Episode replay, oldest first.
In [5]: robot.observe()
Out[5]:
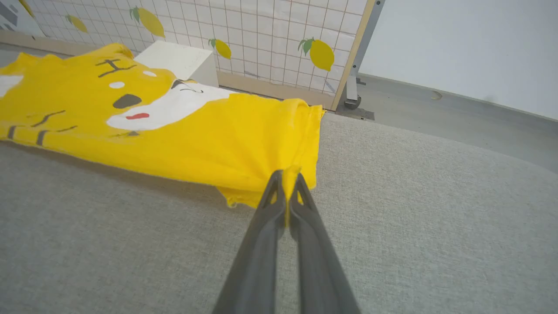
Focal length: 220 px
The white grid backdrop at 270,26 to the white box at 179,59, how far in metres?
about 0.320 metres
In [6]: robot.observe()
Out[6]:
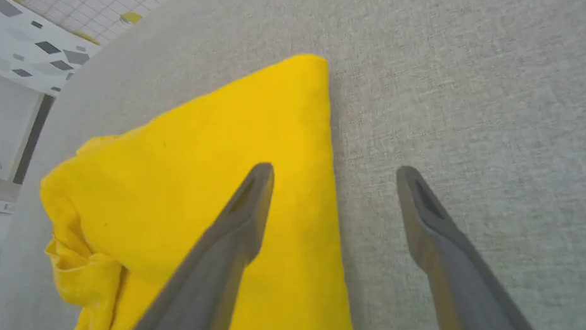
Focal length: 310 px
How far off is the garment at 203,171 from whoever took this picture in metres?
about 0.171 metres
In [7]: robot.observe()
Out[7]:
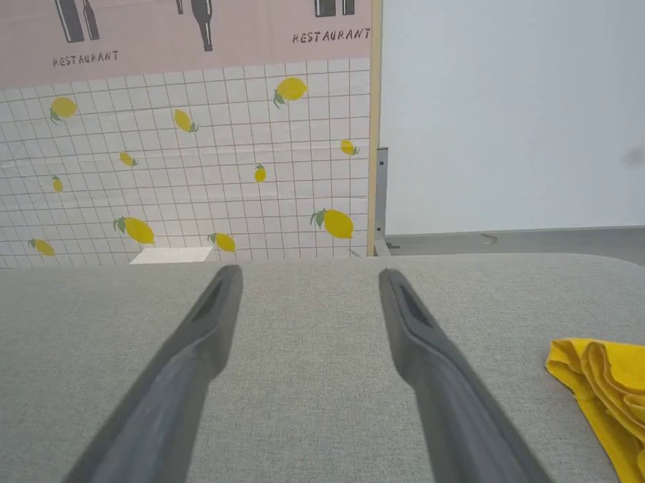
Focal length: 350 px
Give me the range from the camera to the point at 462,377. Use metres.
about 0.071 metres
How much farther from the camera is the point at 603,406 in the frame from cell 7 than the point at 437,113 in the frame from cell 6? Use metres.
0.119 metres
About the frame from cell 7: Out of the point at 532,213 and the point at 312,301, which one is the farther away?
the point at 532,213
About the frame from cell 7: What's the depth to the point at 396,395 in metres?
about 0.263 metres
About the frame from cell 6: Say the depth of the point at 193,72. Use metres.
about 0.253 metres
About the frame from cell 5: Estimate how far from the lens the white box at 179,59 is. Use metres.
about 0.709 metres
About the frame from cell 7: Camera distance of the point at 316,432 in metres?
about 0.238 metres
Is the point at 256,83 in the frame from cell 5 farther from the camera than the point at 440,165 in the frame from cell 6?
yes
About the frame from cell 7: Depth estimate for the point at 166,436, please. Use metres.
about 0.060 metres
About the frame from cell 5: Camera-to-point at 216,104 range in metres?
about 0.232 metres
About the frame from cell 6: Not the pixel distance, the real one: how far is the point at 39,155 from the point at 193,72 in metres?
about 0.325 metres
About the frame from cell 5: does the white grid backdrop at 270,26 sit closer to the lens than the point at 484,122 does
yes
